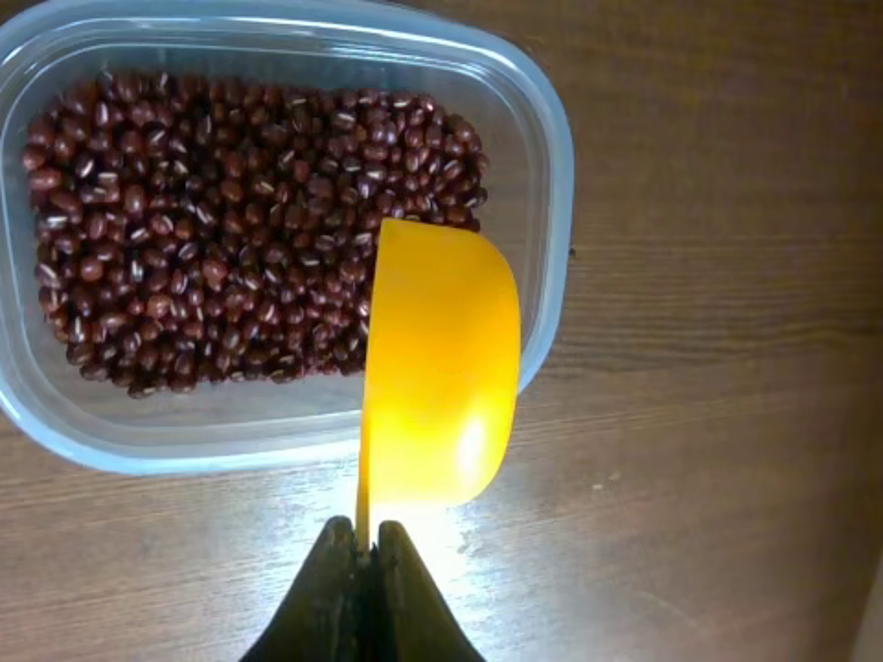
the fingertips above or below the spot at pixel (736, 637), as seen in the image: above
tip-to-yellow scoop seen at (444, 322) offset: 1.2 cm to the right; 2.9 cm up; 2.2 cm forward
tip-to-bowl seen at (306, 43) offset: 1.7 cm to the left; 7.5 cm up; 9.9 cm forward
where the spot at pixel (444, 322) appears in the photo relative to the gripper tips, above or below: above
